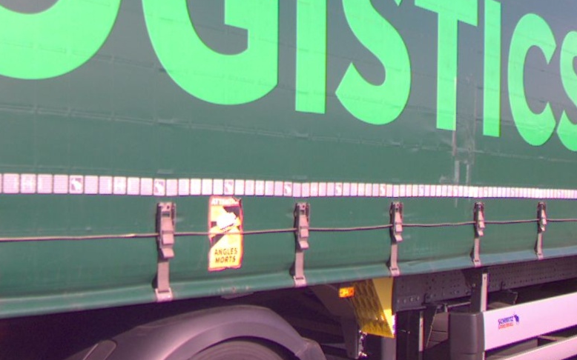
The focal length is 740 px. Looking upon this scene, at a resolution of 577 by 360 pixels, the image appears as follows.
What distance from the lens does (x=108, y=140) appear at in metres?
2.20

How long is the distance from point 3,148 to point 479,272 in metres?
3.94

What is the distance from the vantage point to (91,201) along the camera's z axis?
2158 millimetres

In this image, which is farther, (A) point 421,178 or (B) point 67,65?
(A) point 421,178

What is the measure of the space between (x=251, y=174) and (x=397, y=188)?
931 mm

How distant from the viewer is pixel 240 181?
264 centimetres

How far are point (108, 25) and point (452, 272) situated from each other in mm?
2837

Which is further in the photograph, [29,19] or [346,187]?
[346,187]

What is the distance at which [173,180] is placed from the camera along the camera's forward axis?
2381 millimetres

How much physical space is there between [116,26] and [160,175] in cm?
48

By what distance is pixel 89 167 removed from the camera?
211 cm

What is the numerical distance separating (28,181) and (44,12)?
1.52 feet

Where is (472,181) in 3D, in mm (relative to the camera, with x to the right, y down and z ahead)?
(898, 11, 3952)

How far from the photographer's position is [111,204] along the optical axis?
2.18m

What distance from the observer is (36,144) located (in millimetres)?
2013

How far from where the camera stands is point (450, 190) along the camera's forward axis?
12.2 ft

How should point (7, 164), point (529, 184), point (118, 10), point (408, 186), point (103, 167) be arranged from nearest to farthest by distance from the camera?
point (7, 164), point (103, 167), point (118, 10), point (408, 186), point (529, 184)

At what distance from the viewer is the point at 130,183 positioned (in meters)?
2.06

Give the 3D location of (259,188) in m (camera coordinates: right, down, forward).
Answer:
(-0.11, 0.03, 2.68)

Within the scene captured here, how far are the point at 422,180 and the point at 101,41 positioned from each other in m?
1.79

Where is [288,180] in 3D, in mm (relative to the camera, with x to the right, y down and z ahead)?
(-14, 1, 2728)

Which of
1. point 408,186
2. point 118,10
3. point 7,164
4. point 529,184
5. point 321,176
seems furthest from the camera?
point 529,184

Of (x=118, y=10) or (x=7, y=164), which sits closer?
(x=7, y=164)
